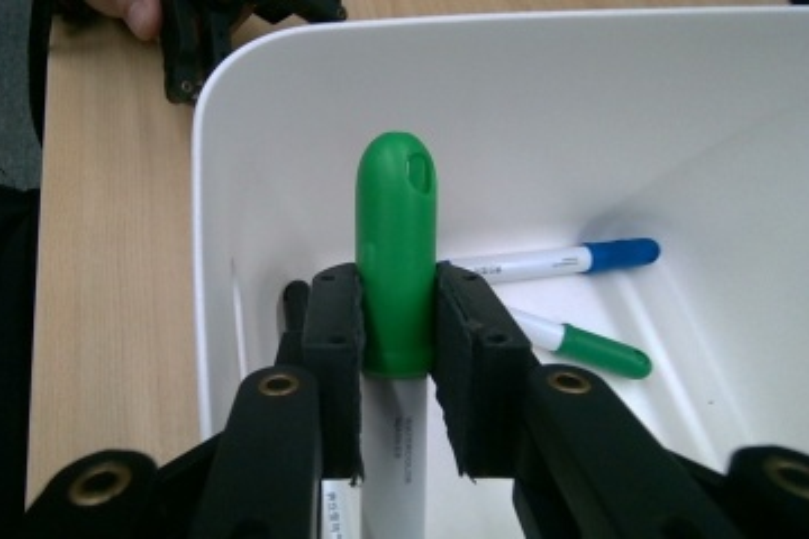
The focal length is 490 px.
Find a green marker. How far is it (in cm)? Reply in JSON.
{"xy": [396, 192], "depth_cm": 9.5}
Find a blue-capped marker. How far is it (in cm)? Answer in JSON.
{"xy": [594, 257], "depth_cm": 26.6}
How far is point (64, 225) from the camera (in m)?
0.265
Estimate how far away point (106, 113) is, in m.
0.300
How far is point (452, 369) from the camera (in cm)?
8.5
